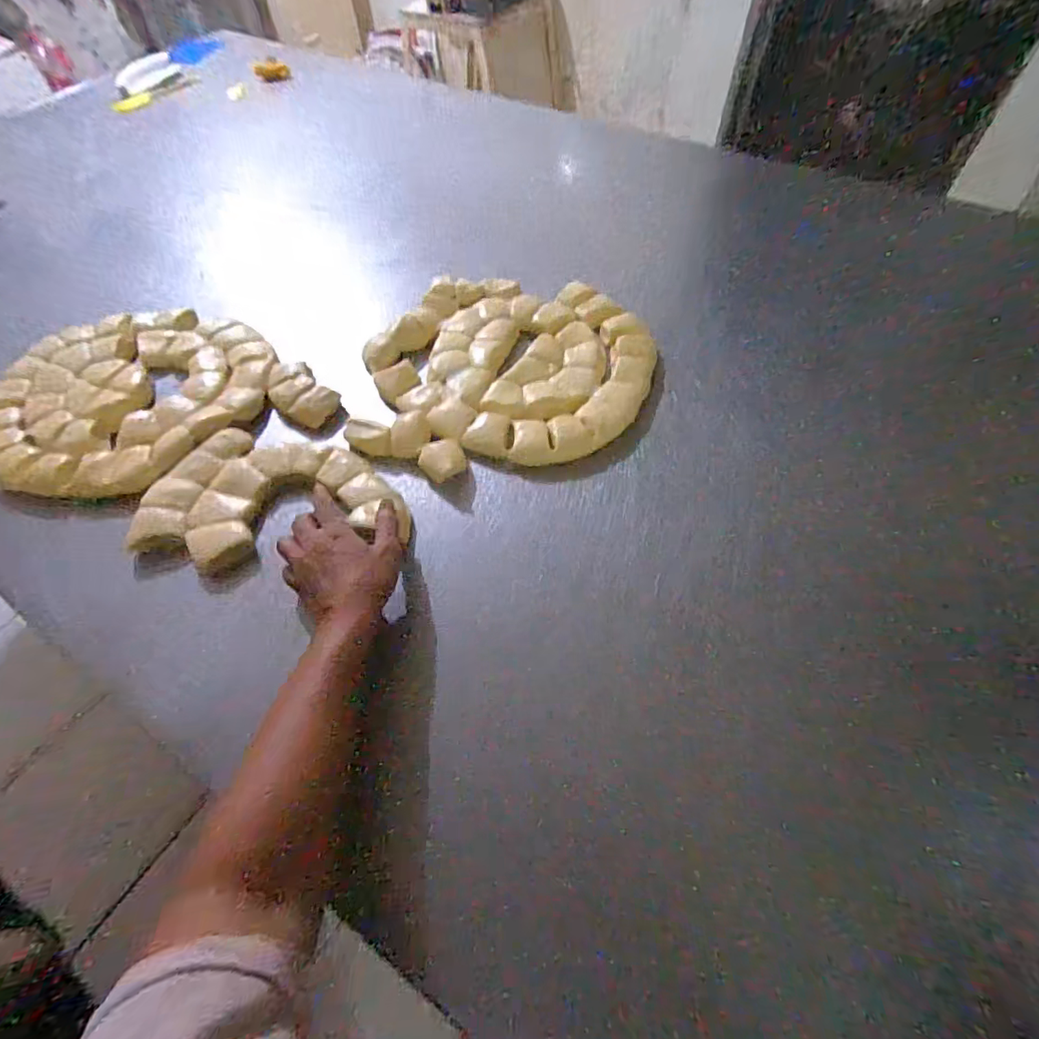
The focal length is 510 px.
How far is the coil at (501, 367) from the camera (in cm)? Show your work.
Endpoints: (362, 356), (657, 363)
Physical size ≈ 35.2 cm
Size in pixels = √((657 - 362)² + (363 - 356)²) = 295 px
Distance from the camera = focal length · physical size / size in pixels = 510 · 35.2 / 295 = 60.9 cm
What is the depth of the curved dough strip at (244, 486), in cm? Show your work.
Endpoints: (126, 544), (402, 499)
Physical size ≈ 28.2 cm
Size in pixels = √((402 - 126)² + (544 - 499)²) = 280 px
Distance from the camera = focal length · physical size / size in pixels = 510 · 28.2 / 280 = 51.4 cm
